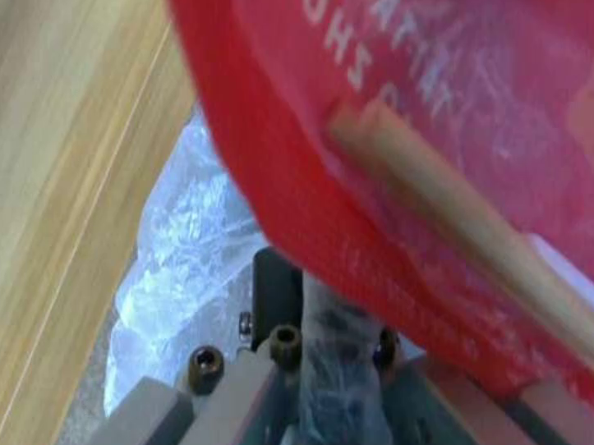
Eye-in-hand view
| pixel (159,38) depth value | 41.4 centimetres |
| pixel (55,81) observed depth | 41.4 centimetres |
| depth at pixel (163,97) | 43.1 centimetres |
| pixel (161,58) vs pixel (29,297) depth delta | 5.4 centimetres |
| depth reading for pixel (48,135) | 39.9 centimetres |
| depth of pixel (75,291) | 38.5 centimetres |
